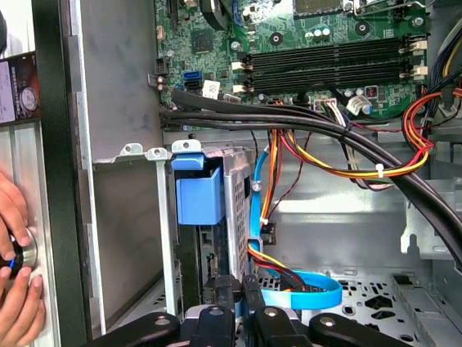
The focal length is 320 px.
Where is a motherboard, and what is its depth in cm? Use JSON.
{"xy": [253, 32], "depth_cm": 30.6}
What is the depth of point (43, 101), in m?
0.184
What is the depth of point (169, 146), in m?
0.346
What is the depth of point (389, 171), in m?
0.205
